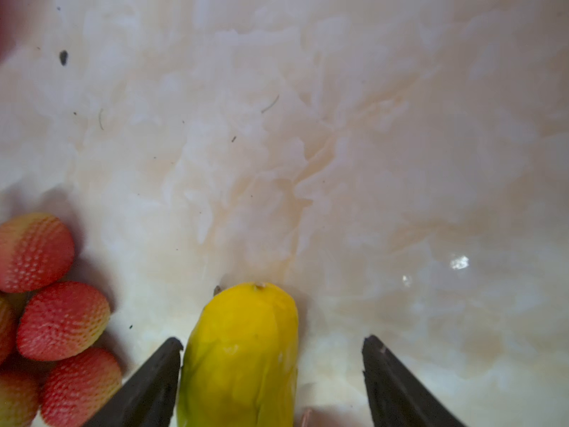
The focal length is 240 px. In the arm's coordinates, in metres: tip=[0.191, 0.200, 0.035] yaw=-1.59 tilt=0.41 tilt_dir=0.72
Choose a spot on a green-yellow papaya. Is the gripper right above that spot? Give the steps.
Green-yellow papaya: at (241, 354)
Going straight down, the gripper lands at: (267, 350)
Offset right in the image: about -0.007 m
Offset up in the image: about 0.005 m
Image right, in the arm's axes = (cos(yaw), sin(yaw)) = (cos(-1.59), sin(-1.59)) = (-0.019, -1.000)
Image up, in the arm's axes = (-sin(yaw), cos(yaw)) = (1.000, -0.019)
Move = offset right * image right + offset up * image up = -0.007 * (-0.019, -1.000) + 0.005 * (1.000, -0.019) = (0.005, 0.007) m
Goal = tip + move = (0.191, 0.200) + (0.005, 0.007) = (0.196, 0.207) m
Distance to move = sqrt(0.005^2 + 0.007^2) = 0.009 m
Lined up (within 0.02 m)? 0.009 < 0.02, so yes
